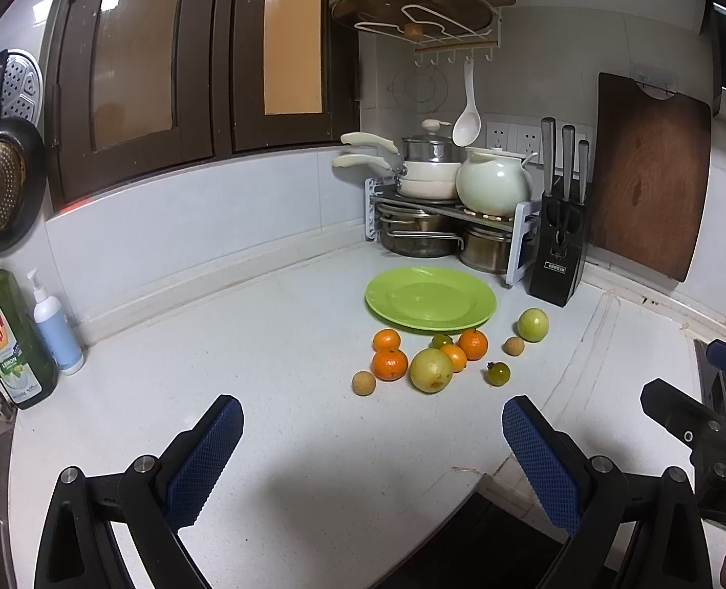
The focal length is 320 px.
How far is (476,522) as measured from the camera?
0.215 m

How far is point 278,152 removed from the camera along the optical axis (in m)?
0.623

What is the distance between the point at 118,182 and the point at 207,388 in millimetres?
437

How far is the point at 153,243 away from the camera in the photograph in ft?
1.580

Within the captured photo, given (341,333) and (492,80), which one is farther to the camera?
(492,80)

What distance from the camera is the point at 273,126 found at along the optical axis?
2.027ft

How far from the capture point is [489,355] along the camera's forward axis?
394 mm

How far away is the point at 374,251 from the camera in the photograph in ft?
2.463

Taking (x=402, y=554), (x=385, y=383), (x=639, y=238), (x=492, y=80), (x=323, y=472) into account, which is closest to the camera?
(x=402, y=554)

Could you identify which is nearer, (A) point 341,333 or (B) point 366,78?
(A) point 341,333

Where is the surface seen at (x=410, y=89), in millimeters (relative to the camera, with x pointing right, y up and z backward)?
(115, 518, -664)

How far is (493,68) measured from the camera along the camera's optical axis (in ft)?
1.865

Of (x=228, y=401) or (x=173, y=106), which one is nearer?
(x=228, y=401)

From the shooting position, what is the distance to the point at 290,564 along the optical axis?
0.561ft

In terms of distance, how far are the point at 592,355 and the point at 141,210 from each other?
778mm

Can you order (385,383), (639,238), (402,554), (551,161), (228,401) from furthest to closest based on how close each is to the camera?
(639,238), (551,161), (385,383), (402,554), (228,401)

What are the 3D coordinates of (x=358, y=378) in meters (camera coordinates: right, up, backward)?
(-0.006, -0.093, -0.342)

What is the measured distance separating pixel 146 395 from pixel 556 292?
0.677 meters

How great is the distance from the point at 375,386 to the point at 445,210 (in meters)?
0.406

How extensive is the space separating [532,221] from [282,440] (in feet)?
1.873

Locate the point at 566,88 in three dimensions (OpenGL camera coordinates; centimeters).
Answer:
(43.2, 45.6, -46.5)

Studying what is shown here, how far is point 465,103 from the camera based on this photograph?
622 millimetres

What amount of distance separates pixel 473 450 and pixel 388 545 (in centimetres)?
12.6
